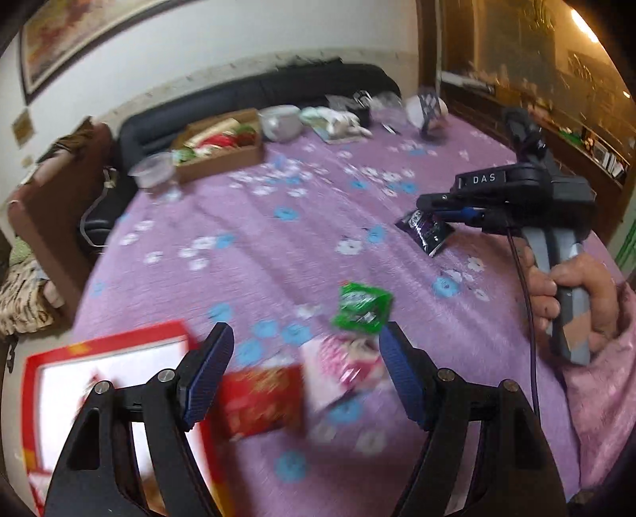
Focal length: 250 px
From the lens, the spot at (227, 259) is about 25.0 centimetres away.
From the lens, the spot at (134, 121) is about 105.7 centimetres away.
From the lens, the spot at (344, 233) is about 26.2 centimetres away.
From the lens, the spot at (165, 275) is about 24.2 centimetres away.
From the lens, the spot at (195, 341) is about 17.6 centimetres away.
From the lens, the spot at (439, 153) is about 39.7 centimetres away.
